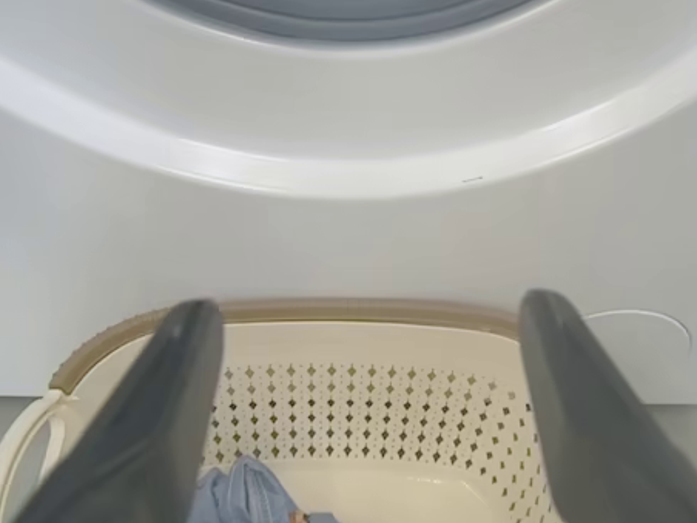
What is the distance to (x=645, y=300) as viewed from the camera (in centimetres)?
42.7

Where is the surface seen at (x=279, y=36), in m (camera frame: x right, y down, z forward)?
(-0.030, -0.095, 0.317)

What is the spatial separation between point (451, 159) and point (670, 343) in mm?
200

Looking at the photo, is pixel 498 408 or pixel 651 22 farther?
pixel 498 408

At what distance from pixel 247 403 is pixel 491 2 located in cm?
27.1

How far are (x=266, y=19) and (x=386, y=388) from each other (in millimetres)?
236

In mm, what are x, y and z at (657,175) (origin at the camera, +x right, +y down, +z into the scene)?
(145, -40, 353)

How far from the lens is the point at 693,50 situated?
1.015 ft

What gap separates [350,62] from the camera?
1.071 ft

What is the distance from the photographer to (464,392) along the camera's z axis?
453 mm

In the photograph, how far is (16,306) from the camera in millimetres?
430

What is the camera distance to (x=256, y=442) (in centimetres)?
48.0

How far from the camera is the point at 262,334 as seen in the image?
42.9 centimetres

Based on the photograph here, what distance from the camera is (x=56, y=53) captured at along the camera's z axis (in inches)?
12.55

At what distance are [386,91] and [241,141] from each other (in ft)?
0.23

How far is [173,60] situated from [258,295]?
0.14 metres

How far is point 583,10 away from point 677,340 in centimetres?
23.6

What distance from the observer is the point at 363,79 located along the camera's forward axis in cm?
33.3

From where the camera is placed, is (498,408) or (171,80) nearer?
(171,80)

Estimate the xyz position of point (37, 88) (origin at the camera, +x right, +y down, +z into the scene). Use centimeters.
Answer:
(-13.3, -7.4, 32.8)
